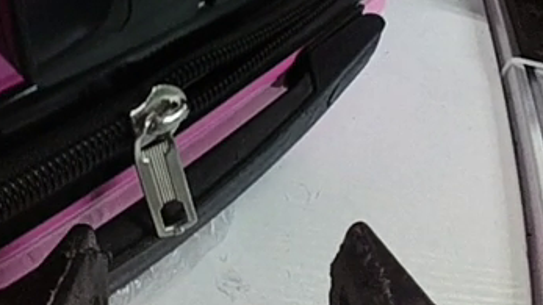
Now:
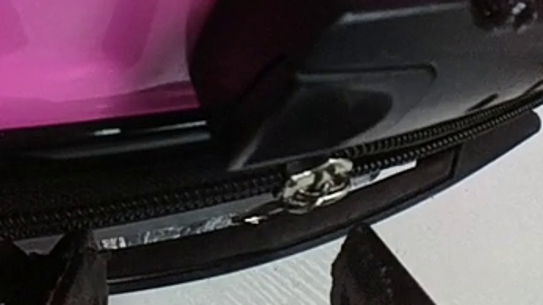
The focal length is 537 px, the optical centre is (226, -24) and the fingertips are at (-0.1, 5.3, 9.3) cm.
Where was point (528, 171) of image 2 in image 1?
[411, 78]
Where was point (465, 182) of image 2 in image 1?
[343, 98]
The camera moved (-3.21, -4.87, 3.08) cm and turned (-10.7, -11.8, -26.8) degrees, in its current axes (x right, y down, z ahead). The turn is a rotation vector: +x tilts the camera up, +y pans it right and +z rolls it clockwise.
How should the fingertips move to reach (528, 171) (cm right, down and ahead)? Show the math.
In image 1: (411, 78)
Lens distortion: too large to triangulate
Estimated depth ≈ 27.3 cm
Right of the camera ≈ 18.2 cm
Down from the camera ≈ 11.7 cm
Offset = (right, down, depth) − fingertips = (18.2, 11.7, 27.3) − (-0.1, 5.3, 9.3) = (18.3, 6.4, 18.0) cm
Would the fingertips close on that exact spot? no
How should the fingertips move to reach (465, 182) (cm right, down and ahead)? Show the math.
In image 1: (343, 98)
Lens distortion: too large to triangulate
Estimated depth ≈ 25.4 cm
Right of the camera ≈ 12.9 cm
Down from the camera ≈ 11.1 cm
Offset = (right, down, depth) − fingertips = (12.9, 11.1, 25.4) − (-0.1, 5.3, 9.3) = (13.0, 5.8, 16.1) cm
Would the fingertips close on that exact spot? no
